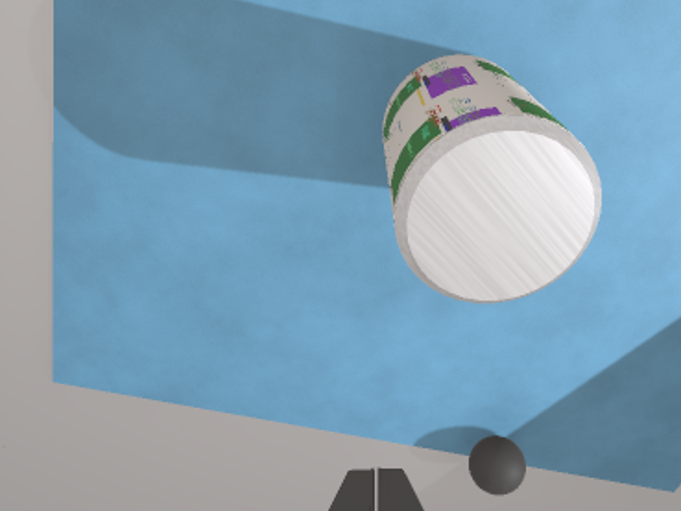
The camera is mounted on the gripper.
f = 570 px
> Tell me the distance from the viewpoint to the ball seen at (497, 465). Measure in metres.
0.370 metres
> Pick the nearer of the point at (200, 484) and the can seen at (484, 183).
The can seen at (484, 183)
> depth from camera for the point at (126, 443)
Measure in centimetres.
41.3 centimetres
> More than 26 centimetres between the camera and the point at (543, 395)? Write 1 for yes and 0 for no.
1
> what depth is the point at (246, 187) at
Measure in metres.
0.311 metres
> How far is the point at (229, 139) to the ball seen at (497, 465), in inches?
10.6 inches
